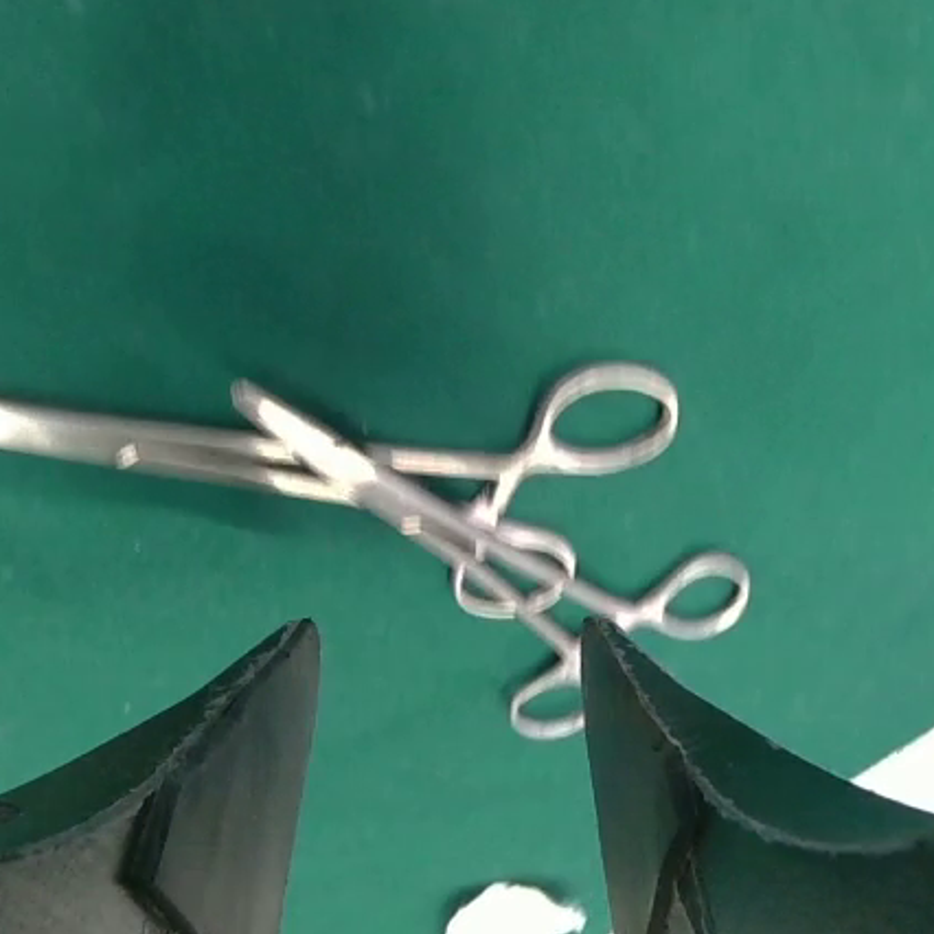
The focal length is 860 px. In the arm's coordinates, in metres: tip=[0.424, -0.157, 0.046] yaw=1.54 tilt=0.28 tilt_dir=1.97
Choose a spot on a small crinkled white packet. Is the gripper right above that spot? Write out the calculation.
Small crinkled white packet: at (507, 926)
Going straight down, the gripper lands at: (421, 529)
Error right in the picture ≈ 0.021 m
Error up in the picture ≈ -0.206 m
Picture right, in the arm's axes = (cos(yaw), sin(yaw)) = (cos(1.54), sin(1.54)) = (0.031, 1.000)
Picture up, in the arm's axes = (-sin(yaw), cos(yaw)) = (-1.000, 0.031)
Move = error right * picture right + error up * picture up = 0.021 * (0.031, 1.000) + (-0.206) * (-1.000, 0.031) = (0.207, 0.015) m
Target = tip + move = (0.424, -0.157) + (0.207, 0.015) = (0.631, -0.142) m
Distance to move = sqrt(0.207^2 + 0.015^2) = 0.208 m
Lined up (within 0.02 m)? 0.208 >= 0.02, so no
